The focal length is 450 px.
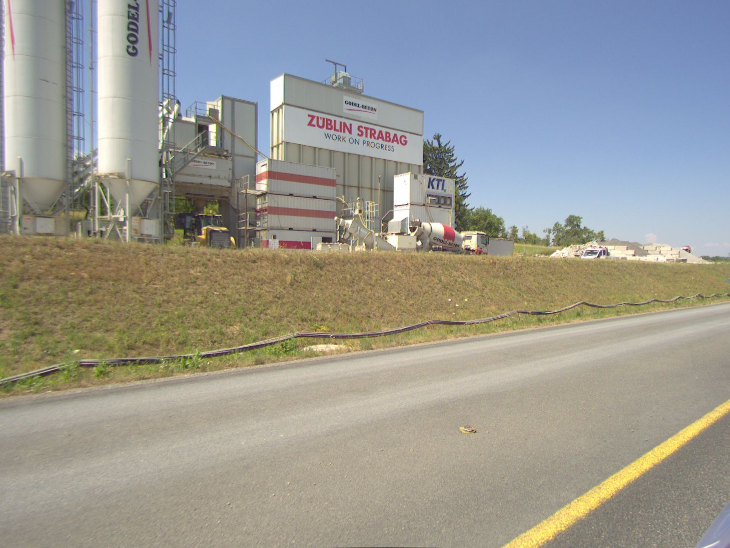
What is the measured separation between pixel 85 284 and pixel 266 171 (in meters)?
25.7

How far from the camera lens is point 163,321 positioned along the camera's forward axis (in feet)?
34.1

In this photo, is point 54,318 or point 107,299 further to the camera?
point 107,299

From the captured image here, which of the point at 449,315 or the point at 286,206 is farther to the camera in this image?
the point at 286,206

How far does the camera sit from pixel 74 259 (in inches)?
433

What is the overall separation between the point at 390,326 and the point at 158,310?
5399mm

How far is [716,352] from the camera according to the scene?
826 centimetres

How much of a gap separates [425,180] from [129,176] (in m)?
26.7

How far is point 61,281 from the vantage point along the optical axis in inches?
405

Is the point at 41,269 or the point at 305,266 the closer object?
the point at 41,269

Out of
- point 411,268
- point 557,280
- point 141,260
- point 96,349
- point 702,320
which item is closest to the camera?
point 96,349

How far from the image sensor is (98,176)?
24218 mm

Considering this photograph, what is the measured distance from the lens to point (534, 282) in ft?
69.1

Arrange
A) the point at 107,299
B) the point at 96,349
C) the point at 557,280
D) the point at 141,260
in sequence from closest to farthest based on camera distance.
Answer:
the point at 96,349 → the point at 107,299 → the point at 141,260 → the point at 557,280

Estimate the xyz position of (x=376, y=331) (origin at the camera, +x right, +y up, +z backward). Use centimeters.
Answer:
(28, -130, -1066)

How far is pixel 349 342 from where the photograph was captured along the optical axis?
1137 cm

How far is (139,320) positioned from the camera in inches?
398

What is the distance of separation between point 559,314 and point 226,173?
1103 inches

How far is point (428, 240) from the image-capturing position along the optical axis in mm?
39059

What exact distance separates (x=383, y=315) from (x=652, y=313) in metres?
10.1

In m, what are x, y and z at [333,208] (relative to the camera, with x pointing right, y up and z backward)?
(-2.59, 5.27, -38.15)

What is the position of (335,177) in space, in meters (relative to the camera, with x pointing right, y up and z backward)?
(-2.73, 8.67, -42.41)

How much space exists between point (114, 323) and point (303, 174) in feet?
92.3
